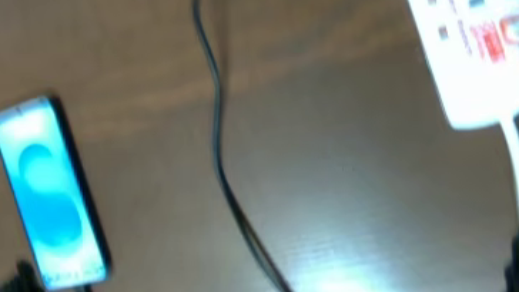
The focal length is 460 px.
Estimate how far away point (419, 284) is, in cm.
32.0
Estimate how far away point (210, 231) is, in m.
0.365
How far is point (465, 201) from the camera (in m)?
0.305
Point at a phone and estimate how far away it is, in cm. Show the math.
Pixel: (34, 141)
Edges: (22, 103), (81, 283)
Size in pixels = √((81 - 22)² + (283 - 103)²) = 189 px
Physical size ≈ 16.4 cm
Distance from the camera = focal length · physical size / size in pixels = 460 · 16.4 / 189 = 39.9 cm
